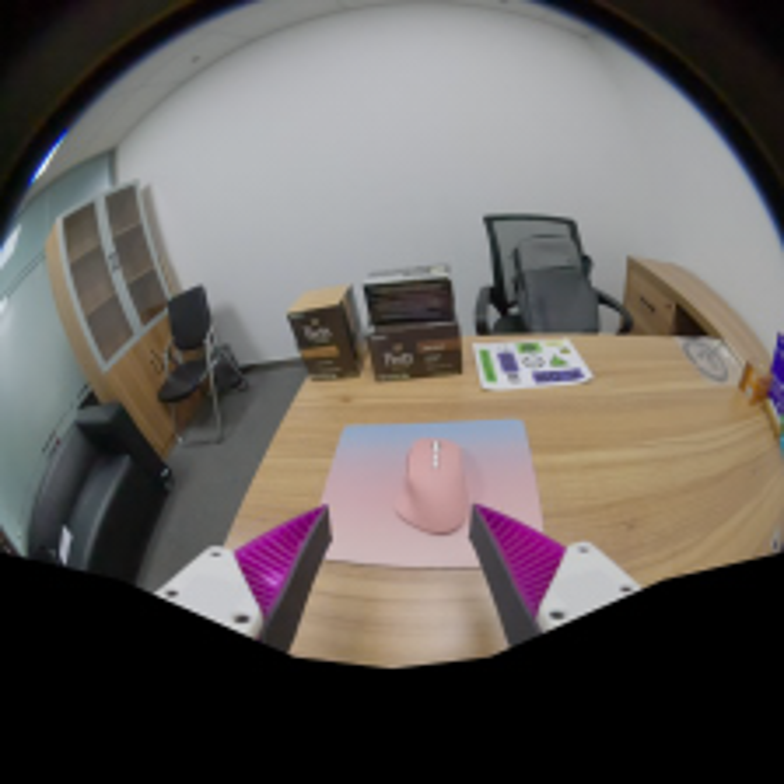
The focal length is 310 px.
> Determine the physical width of the pink mouse. Measure in metres.
0.065 m
